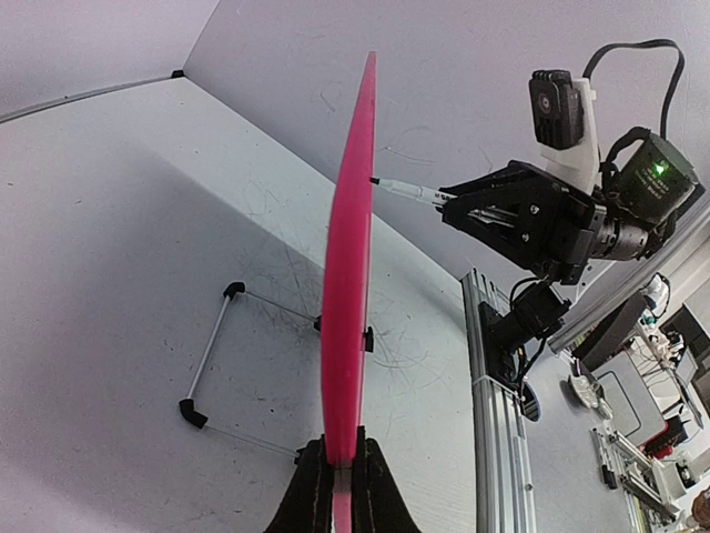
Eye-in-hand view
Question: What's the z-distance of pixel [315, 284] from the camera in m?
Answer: 0.459

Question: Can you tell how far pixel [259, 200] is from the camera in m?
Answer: 0.507

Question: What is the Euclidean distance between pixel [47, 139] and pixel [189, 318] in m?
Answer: 0.280

